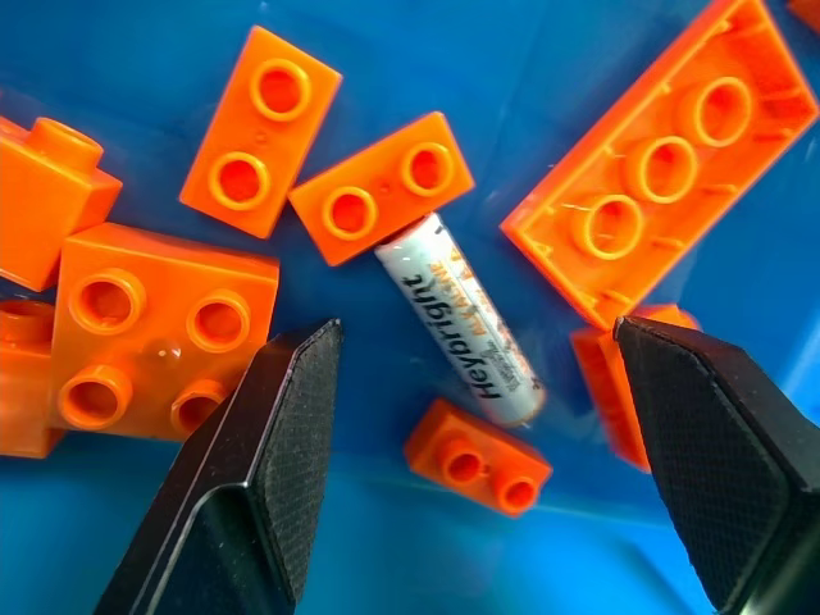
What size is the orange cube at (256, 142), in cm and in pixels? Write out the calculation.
True size ≈ 3.1 cm
Opposite edges: (222, 221), (298, 50)
Apparent size = √((298 − 222)² + (221 − 50)²) = 187 px
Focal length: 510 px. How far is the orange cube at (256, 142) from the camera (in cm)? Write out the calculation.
Distance = focal length × true size / apparent size = 510 × 3.1 / 187 = 8.5 cm
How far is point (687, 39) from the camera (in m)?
0.098
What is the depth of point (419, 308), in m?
0.104
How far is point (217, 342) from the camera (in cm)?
8.6
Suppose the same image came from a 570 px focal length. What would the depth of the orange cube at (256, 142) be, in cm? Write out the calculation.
Distance = focal length × true size / apparent size = 570 × 3.1 / 187 = 9.4 cm
